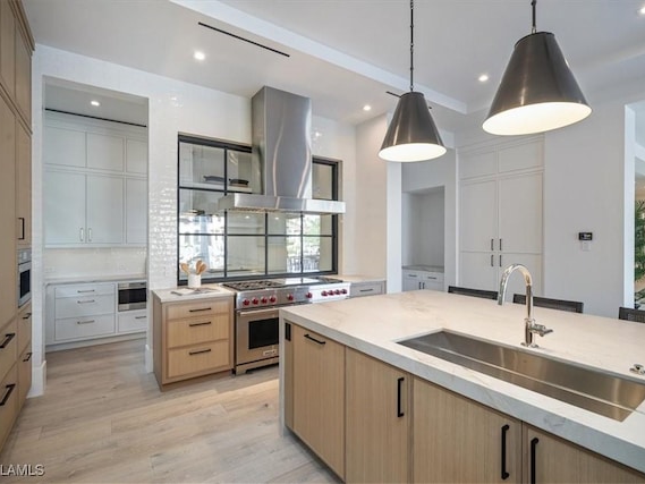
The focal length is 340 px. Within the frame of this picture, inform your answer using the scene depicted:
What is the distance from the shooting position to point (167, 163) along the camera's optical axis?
3329 millimetres

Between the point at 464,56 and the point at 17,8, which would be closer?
the point at 17,8

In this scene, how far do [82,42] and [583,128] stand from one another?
476 cm

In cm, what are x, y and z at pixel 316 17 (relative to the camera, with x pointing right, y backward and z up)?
(-4, -256, 171)

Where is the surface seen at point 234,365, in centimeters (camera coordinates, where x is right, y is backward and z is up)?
(-83, -319, -117)

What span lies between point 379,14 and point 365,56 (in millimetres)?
629

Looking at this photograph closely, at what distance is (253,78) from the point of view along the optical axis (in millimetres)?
3305

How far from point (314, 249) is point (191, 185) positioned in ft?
5.68

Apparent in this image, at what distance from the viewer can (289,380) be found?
81.7 inches

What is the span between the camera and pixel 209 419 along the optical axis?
245 centimetres

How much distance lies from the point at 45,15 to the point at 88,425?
2.89 meters

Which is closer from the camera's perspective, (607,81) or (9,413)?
(9,413)

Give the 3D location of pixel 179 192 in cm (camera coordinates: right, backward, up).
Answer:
(-150, -358, 52)

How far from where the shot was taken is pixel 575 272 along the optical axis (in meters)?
3.57

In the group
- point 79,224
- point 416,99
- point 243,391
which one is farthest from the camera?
point 79,224

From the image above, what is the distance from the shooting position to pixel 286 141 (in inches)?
143

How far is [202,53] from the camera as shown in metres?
2.85

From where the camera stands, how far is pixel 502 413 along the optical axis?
100 cm

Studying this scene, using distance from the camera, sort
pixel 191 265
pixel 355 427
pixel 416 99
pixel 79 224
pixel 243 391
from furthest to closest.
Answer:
pixel 79 224
pixel 191 265
pixel 243 391
pixel 416 99
pixel 355 427

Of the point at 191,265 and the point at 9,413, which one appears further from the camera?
the point at 191,265

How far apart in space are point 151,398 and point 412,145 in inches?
110

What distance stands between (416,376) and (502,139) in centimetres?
405

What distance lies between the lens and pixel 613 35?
2717 millimetres
